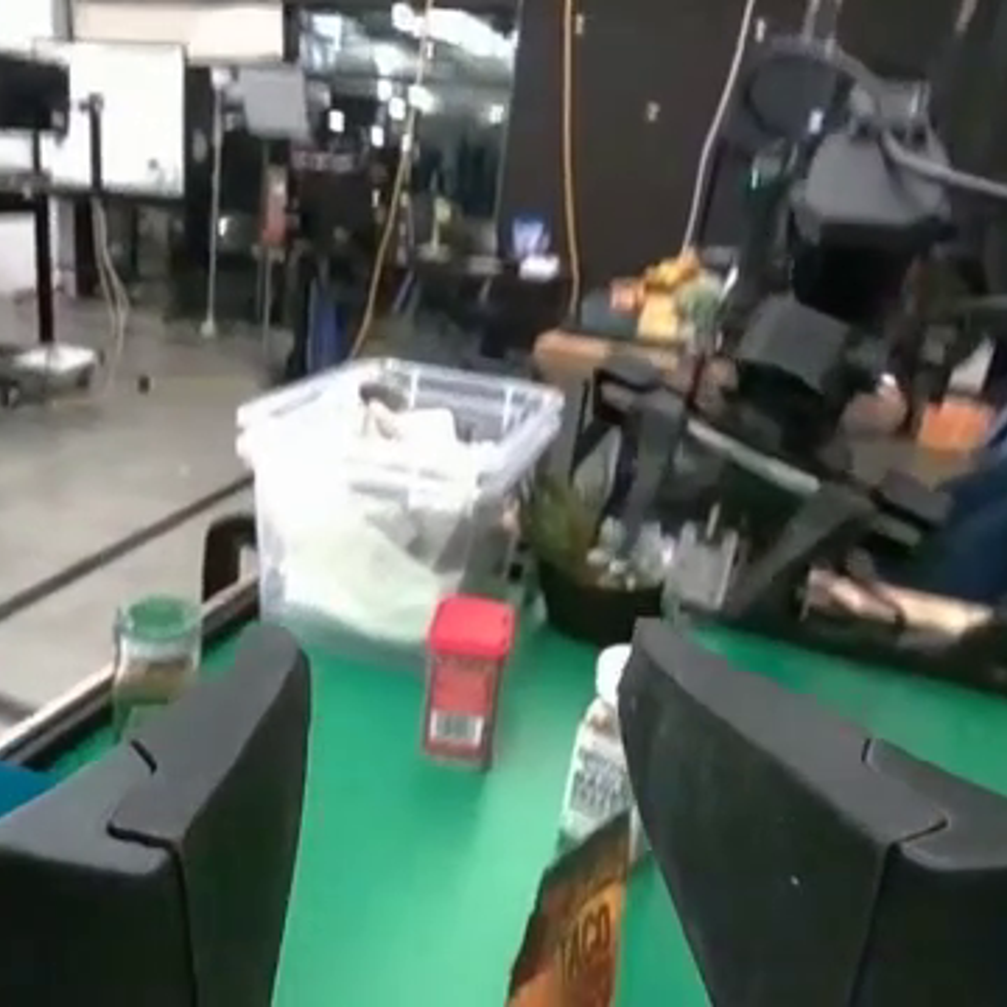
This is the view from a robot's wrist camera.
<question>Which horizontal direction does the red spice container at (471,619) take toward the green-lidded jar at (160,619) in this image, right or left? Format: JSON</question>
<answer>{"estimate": "left"}</answer>
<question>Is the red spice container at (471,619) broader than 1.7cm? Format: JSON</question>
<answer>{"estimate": true}</answer>
